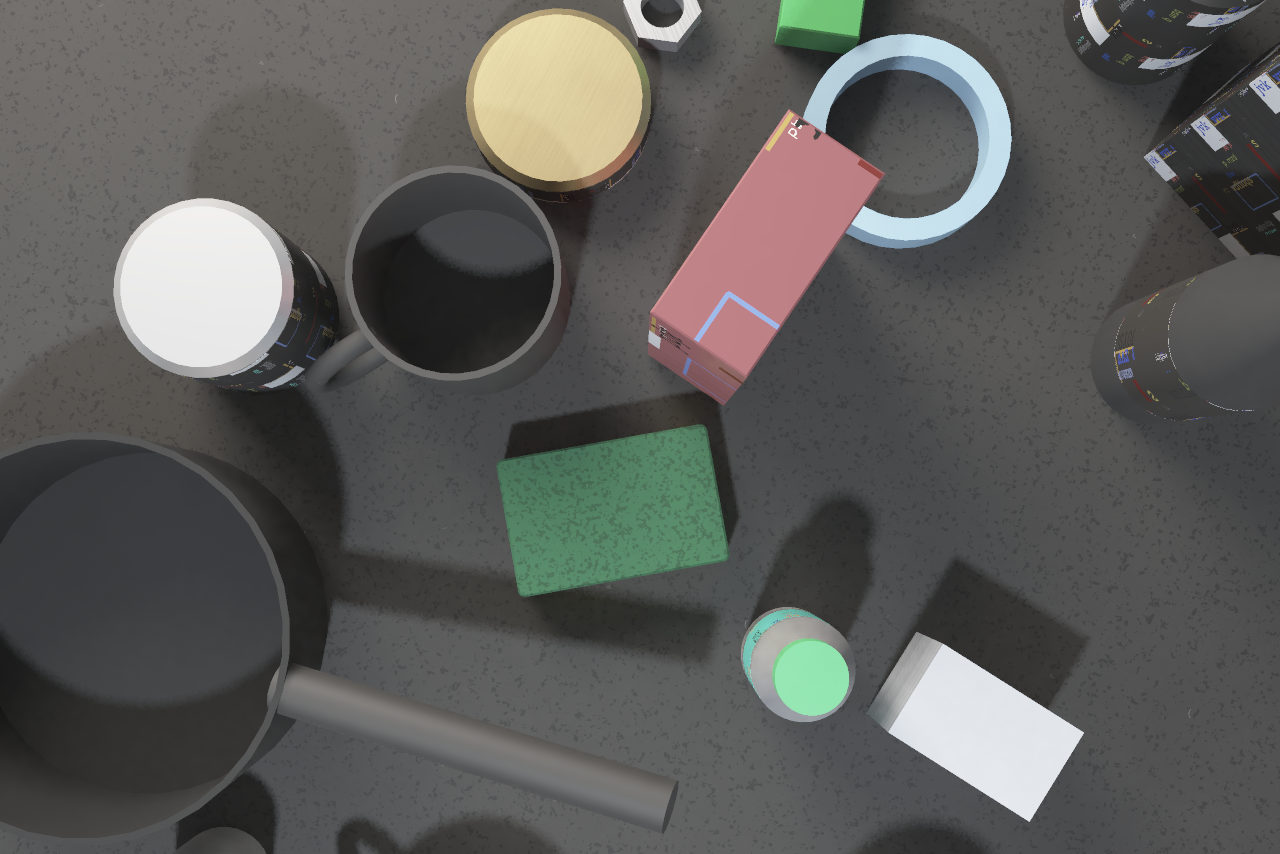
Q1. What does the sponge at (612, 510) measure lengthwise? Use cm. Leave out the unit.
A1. 9.7

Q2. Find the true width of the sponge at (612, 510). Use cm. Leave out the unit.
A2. 6.2

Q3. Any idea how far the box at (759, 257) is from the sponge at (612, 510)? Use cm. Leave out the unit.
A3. 17.6

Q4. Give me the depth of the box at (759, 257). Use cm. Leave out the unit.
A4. 61.1

